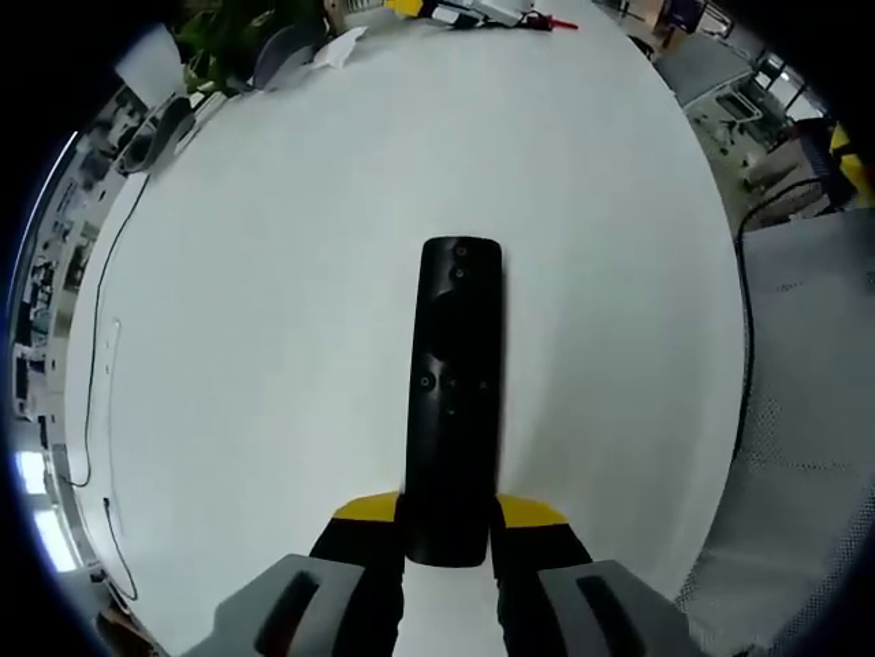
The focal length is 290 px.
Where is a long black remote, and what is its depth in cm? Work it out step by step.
Pixel: (455, 383)
Endpoints: (410, 397), (501, 406)
Size in pixels = √((501 − 410)² + (406 − 397)²) = 91 px
True size ≈ 3.6 cm
Distance = focal length × true size ÷ size in pixels = 290 × 3.6 ÷ 91 = 11.5 cm
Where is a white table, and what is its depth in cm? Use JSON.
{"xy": [272, 303], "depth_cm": 14.2}
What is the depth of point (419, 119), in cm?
16.0
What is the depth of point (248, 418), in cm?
13.3
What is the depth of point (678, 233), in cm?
13.8
